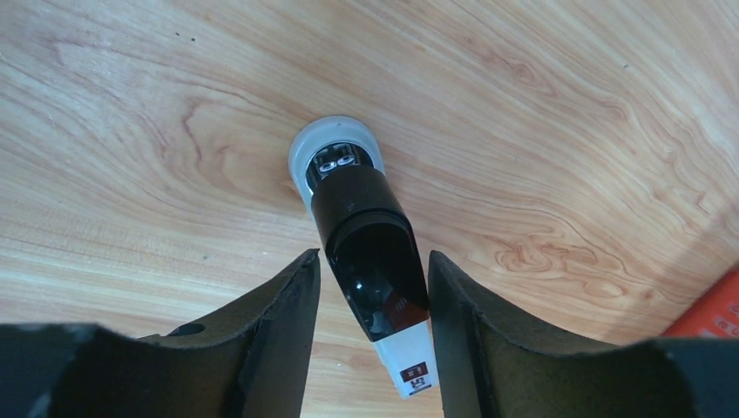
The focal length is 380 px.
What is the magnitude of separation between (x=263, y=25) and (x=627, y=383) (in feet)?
0.445

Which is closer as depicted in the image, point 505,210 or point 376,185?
point 376,185

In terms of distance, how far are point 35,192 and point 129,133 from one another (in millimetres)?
40

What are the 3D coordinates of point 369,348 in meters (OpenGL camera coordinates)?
(-0.004, -0.082, -0.225)

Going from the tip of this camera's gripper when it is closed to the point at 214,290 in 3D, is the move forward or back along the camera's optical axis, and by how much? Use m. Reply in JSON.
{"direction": "forward", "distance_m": 0.024}

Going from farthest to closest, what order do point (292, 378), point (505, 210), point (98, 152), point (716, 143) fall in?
point (716, 143) > point (505, 210) > point (98, 152) > point (292, 378)

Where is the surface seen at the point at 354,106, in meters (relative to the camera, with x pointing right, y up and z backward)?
(-0.009, 0.042, -0.149)

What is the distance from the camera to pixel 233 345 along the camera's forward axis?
0.058 meters

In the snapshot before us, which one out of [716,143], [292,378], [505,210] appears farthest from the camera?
[716,143]

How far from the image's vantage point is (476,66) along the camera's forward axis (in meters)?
0.155

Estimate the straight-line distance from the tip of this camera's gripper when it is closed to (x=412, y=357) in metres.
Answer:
0.054

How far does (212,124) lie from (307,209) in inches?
1.96

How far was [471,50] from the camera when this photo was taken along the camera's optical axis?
0.150 m

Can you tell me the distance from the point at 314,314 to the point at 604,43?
0.169m

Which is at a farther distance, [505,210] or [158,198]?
[505,210]

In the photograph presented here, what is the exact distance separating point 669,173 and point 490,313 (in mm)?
206

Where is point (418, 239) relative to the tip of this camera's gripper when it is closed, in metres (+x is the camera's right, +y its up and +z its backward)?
(0.023, 0.004, -0.043)

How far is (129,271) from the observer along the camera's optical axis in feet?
0.516

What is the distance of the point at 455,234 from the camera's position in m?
0.198

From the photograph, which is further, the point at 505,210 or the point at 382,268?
the point at 505,210

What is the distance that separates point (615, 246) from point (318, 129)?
0.686ft

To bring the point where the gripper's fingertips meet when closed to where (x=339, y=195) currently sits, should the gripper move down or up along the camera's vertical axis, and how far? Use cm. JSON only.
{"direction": "up", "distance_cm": 2.2}

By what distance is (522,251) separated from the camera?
21.9 centimetres

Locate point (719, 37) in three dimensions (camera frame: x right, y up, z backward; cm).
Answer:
(16.7, 8.5, -18.2)

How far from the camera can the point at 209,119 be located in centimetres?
13.6

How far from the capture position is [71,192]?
5.33 inches

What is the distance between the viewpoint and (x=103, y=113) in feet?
0.414
